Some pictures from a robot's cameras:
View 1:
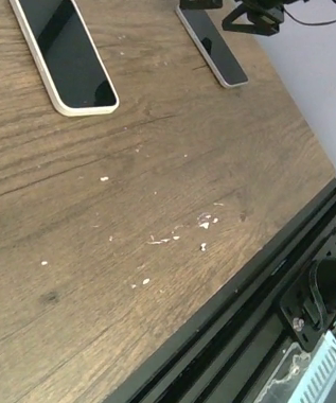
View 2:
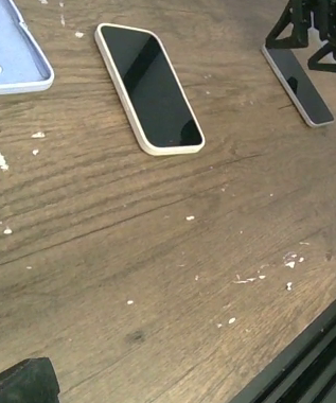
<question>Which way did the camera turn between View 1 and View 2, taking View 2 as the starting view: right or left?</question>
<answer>Right.</answer>
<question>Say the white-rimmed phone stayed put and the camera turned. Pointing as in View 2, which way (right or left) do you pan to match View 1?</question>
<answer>Right.</answer>
